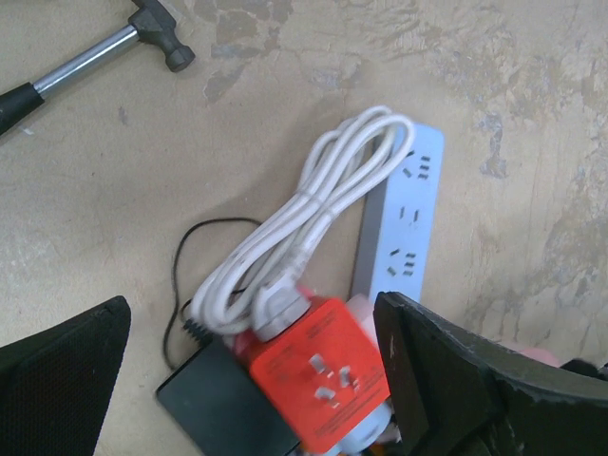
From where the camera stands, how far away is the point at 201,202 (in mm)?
259

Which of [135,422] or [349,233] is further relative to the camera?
[349,233]

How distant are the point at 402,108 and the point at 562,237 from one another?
21.6 centimetres

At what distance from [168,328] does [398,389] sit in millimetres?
169

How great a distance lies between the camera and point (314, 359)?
8.51 inches

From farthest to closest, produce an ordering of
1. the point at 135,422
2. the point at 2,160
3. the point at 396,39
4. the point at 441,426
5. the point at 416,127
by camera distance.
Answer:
1. the point at 396,39
2. the point at 416,127
3. the point at 135,422
4. the point at 2,160
5. the point at 441,426

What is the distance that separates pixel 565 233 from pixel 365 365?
29.3 cm

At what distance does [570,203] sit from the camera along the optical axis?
0.40 metres

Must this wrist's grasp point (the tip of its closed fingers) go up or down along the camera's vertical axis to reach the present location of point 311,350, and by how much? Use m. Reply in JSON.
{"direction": "down", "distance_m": 0.039}

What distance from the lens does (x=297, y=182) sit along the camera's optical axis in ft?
0.94

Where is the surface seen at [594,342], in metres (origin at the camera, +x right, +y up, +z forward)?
(0.297, -0.118, 0.432)

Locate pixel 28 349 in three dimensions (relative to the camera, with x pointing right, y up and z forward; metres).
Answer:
(-0.064, -0.028, 0.090)

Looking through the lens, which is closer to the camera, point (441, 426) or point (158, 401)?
point (441, 426)

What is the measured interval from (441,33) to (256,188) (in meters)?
0.20

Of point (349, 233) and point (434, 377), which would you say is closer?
point (434, 377)

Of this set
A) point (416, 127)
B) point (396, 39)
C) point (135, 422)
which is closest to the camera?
point (135, 422)

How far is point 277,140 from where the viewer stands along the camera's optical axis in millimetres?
278

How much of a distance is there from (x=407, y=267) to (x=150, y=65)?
8.49 inches

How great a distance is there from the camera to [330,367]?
217mm

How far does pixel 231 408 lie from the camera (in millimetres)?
248

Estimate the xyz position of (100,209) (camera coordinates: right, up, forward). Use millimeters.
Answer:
(-120, 11, 233)

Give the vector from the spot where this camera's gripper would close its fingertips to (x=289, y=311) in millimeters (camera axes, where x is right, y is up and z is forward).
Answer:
(8, -21, 79)

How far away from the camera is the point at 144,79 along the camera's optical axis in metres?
0.24

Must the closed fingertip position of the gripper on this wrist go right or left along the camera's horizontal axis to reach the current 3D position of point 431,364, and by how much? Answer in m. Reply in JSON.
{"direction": "right", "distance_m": 0.049}

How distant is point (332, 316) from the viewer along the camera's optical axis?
0.725 feet

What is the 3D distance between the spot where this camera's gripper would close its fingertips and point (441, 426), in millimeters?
72

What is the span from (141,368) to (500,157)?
331 millimetres
